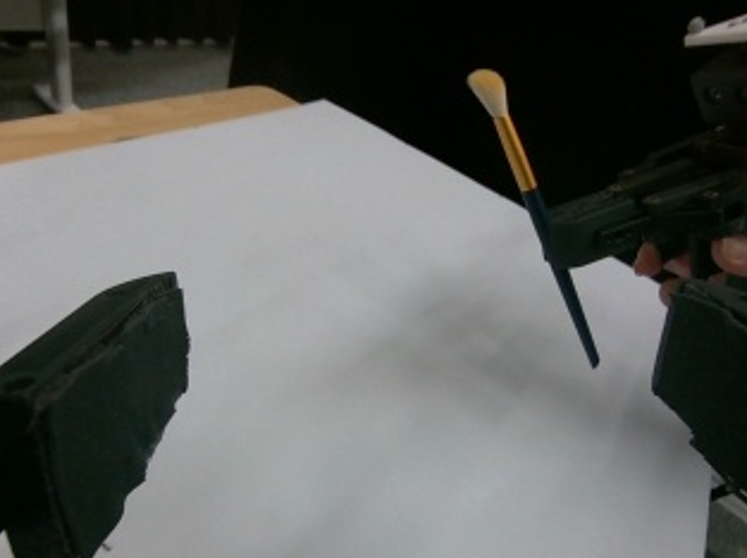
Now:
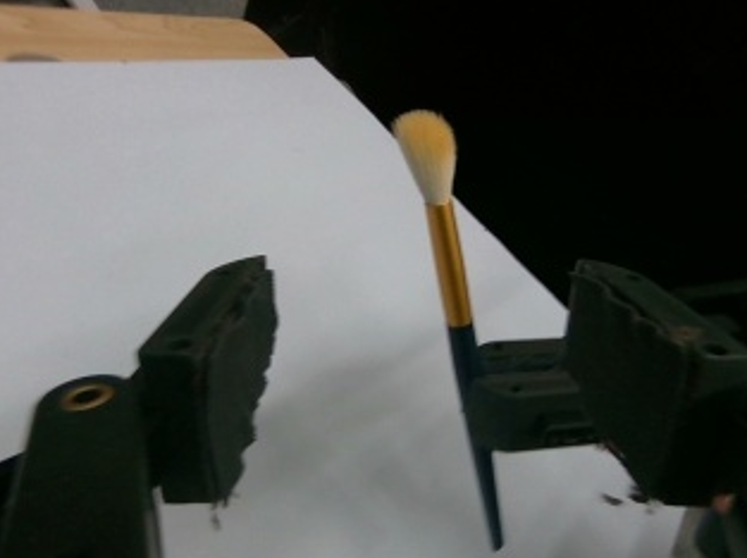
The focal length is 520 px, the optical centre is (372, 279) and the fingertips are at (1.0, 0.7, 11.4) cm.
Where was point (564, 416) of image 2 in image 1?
[611, 225]
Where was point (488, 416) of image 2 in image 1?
[562, 245]
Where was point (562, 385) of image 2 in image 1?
[604, 207]
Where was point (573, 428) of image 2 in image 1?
[618, 230]
